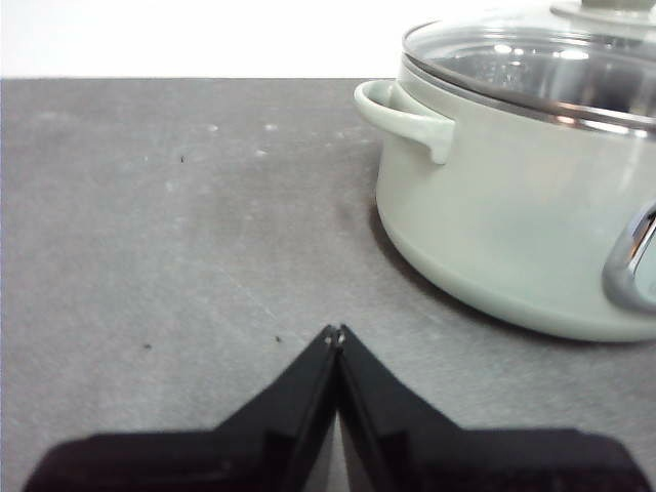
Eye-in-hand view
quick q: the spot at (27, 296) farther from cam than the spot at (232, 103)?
No.
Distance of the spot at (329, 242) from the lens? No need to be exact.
0.36 m.
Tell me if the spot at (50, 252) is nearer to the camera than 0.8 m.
Yes.
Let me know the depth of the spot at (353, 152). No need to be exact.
0.50 m.
